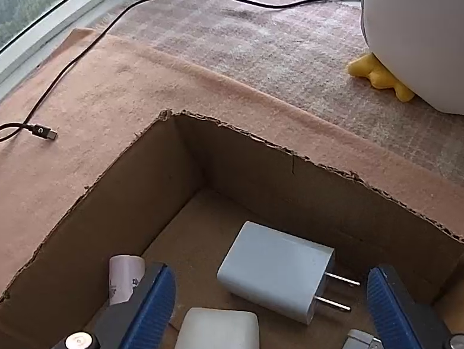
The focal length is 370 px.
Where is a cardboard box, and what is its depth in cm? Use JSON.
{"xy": [180, 192], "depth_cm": 21.2}
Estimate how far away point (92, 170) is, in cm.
25.5
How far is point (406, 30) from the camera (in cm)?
21.2
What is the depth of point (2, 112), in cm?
33.3
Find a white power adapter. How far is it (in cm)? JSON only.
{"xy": [276, 270], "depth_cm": 16.2}
